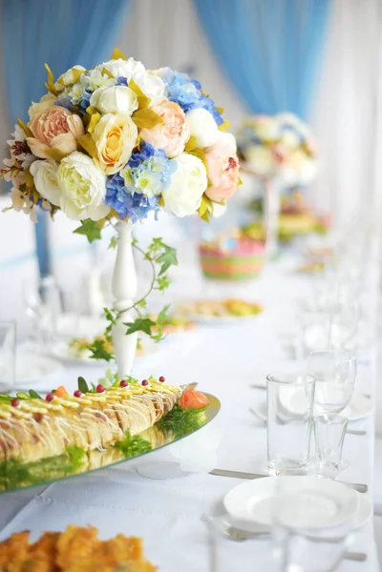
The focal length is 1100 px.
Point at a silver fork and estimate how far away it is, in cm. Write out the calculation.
Location: (262, 533)
Opposite edges: (201, 520), (367, 558)
Size in the image = sqrt((367 - 201)^2 + (558 - 520)^2) = 170 px
True size ≈ 20.0 cm
Depth = focal length * true size / size in the image = 1100 * 20.0 / 170 = 129.4 cm
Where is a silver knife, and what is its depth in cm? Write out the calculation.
Location: (253, 475)
Opposite edges: (211, 471), (366, 486)
Size in the image = sqrt((366 - 211)^2 + (486 - 471)^2) = 156 px
True size ≈ 20.2 cm
Depth = focal length * true size / size in the image = 1100 * 20.2 / 156 = 142.4 cm
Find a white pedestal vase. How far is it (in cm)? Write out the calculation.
Location: (123, 300)
Opposite edges: (121, 378), (125, 222)
Size in the image = sqrt((125 - 121)^2 + (378 - 222)^2) = 156 px
True size ≈ 24.8 cm
Depth = focal length * true size / size in the image = 1100 * 24.8 / 156 = 174.9 cm
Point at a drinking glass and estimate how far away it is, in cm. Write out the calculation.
Location: (289, 421)
Opposite edges: (286, 474), (291, 373)
Size in the image = sqrt((291 - 286)^2 + (474 - 373)^2) = 101 px
True size ≈ 13.4 cm
Depth = focal length * true size / size in the image = 1100 * 13.4 / 101 = 145.9 cm
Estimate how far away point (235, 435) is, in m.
1.62
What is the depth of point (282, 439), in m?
1.46
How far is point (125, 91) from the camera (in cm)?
155.2
